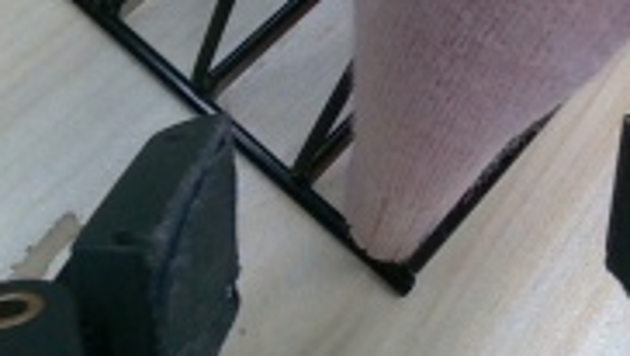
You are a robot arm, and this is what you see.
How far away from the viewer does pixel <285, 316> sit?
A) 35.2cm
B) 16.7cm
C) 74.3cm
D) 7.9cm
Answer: B
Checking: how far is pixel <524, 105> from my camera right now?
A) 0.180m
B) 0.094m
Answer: B
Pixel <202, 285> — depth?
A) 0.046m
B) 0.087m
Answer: B
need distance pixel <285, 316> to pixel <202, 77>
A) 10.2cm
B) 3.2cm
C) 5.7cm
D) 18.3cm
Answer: C
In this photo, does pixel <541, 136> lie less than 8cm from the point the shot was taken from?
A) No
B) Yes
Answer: A
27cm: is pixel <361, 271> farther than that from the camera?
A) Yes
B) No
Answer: B
